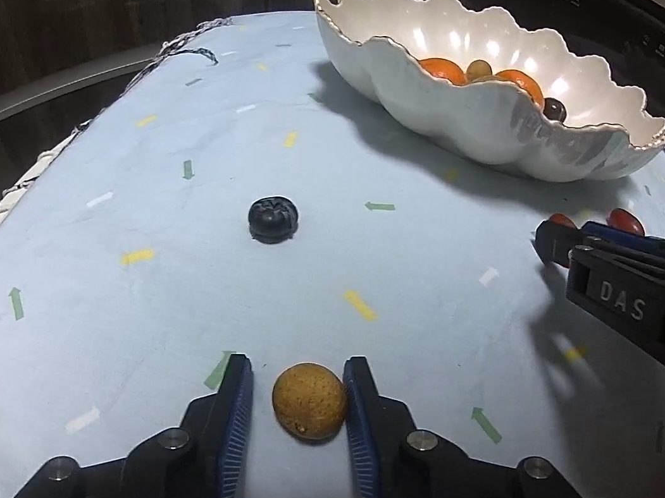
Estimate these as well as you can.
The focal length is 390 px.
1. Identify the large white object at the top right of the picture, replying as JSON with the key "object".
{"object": "bowl"}
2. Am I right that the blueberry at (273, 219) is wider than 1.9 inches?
no
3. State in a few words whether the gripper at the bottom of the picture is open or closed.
Partly open
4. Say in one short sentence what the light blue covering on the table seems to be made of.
It seems to be made of fabric.
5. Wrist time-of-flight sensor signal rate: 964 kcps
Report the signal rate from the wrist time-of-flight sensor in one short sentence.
The wrist time-of-flight sensor's signal rate is 964 kcps.
